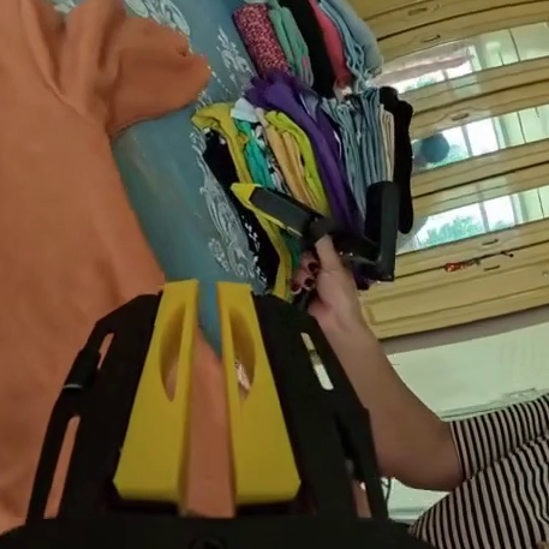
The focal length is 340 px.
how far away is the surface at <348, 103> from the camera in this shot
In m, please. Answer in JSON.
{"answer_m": 0.78}
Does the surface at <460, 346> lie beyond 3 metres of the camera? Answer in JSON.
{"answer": false}
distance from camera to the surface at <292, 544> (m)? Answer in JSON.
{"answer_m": 0.05}
